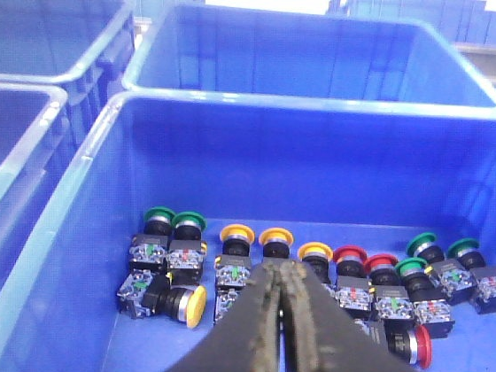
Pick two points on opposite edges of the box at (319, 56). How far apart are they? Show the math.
True span ≈ 41.2 cm
Edge pixels: (140, 45), (473, 67)
Span in the image = √((473 - 140)² + (67 - 45)²) = 334 px
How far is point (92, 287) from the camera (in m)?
0.340
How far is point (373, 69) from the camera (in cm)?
70.3
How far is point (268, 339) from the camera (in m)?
0.081
